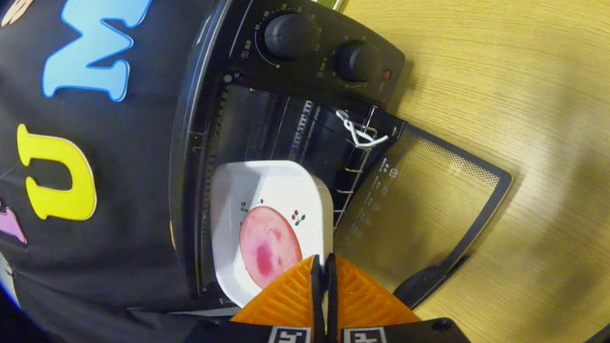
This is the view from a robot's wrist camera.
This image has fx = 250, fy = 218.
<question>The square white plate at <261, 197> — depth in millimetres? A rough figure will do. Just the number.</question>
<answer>194</answer>
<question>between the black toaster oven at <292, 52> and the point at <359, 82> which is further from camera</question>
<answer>point at <359, 82></answer>
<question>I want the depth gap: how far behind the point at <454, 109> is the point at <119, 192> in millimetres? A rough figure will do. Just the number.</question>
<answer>394</answer>
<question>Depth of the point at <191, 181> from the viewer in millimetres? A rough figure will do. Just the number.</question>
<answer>169</answer>
